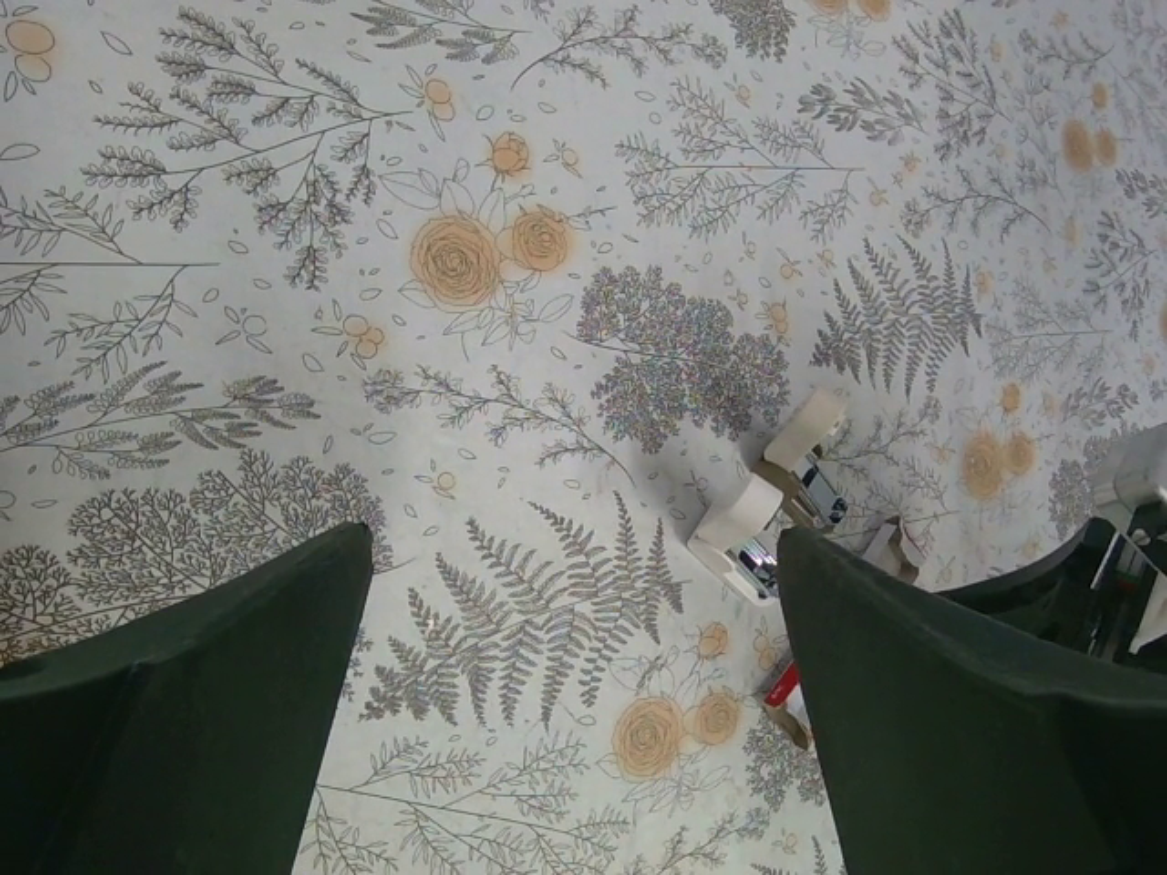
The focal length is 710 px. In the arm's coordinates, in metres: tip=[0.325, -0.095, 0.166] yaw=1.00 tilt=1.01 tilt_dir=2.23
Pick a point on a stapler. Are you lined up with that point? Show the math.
Stapler: at (775, 493)
Spot straight below the gripper: (394, 510)
Gap right in the picture ≈ 0.135 m
Gap up in the picture ≈ 0.007 m
Picture right, in the arm's axes = (cos(yaw), sin(yaw)) = (cos(1.00), sin(1.00)) = (0.540, 0.841)
Picture up, in the arm's axes = (-sin(yaw), cos(yaw)) = (-0.841, 0.540)
Move = gap right × picture right + gap up × picture up = 0.135 × (0.540, 0.841) + 0.007 × (-0.841, 0.540) = (0.067, 0.117) m
New position = tip + move = (0.325, -0.095) + (0.067, 0.117) = (0.392, 0.022) m
Distance to move = √(0.067² + 0.117²) = 0.135 m
Lined up (within 0.02 m)? 0.135 ≥ 0.02, so no
